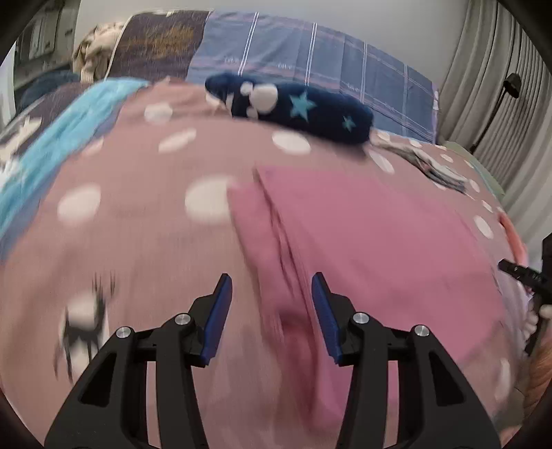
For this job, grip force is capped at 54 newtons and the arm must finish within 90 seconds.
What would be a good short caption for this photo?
Pink cloth on a polka-dot bed
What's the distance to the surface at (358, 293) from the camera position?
around 17 centimetres
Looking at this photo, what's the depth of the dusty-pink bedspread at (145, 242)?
around 17 centimetres
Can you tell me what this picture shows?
A black gripper faces a bed with a polka-dot cover, where a pink cloth lies spread out in front of some pillows.
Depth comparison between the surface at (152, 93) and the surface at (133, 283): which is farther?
the surface at (152, 93)
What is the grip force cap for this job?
The grip force is capped at 54 newtons.
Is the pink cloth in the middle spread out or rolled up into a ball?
It is spread out mostly flat, with some folds and creases along its left side.
